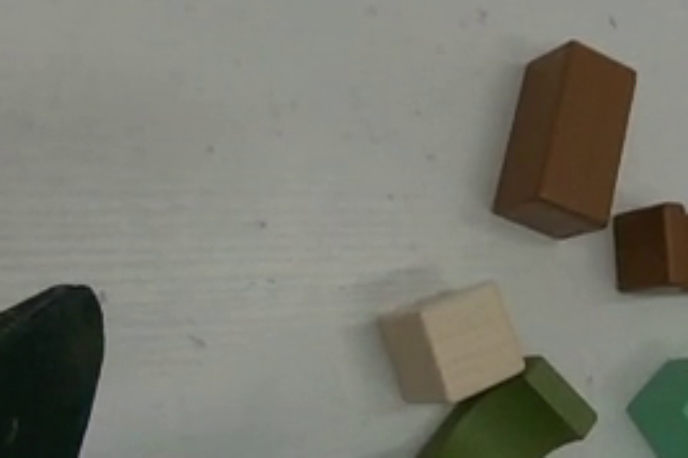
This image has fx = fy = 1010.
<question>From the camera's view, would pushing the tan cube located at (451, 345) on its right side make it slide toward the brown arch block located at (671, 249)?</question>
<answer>no</answer>
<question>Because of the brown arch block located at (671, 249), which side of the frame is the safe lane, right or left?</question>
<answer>left</answer>
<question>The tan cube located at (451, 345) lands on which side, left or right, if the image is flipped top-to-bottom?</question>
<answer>right</answer>
